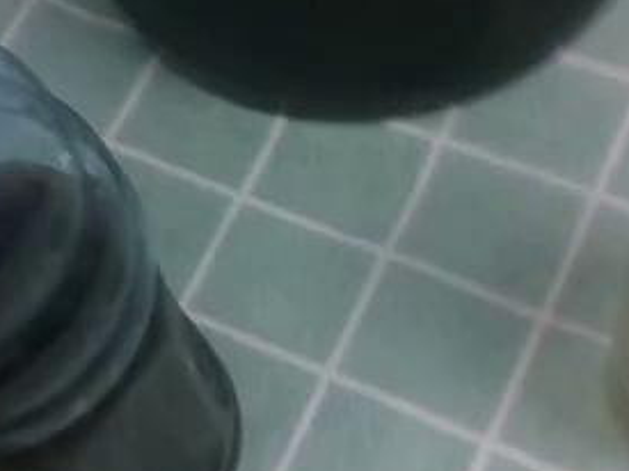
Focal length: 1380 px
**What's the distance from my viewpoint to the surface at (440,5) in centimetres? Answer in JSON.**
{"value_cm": 42.5}

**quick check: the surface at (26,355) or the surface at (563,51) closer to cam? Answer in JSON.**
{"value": "surface at (26,355)"}

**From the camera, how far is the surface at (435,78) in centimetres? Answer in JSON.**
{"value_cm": 43.8}

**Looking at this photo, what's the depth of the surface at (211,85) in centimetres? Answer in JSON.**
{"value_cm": 46.4}

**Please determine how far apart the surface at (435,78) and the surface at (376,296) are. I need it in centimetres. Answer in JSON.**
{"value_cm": 7.2}

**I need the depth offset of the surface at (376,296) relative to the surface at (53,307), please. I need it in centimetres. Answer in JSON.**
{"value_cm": 16.4}

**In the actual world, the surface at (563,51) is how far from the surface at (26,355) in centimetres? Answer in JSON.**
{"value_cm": 25.0}

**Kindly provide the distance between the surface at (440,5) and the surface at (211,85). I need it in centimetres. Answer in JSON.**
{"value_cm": 8.5}

